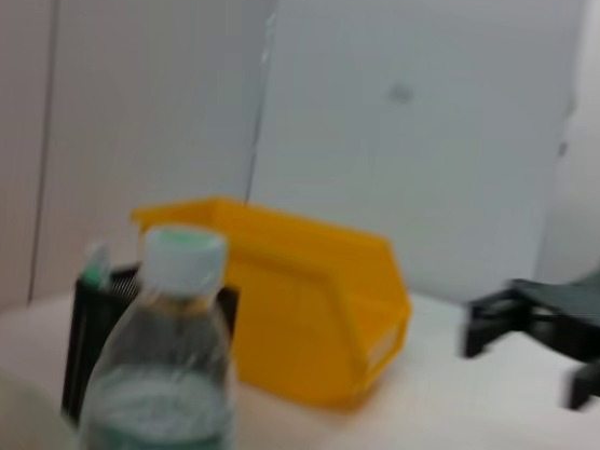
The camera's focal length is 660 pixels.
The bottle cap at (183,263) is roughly 0.03 m across.
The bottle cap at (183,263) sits 0.24 m from the camera.
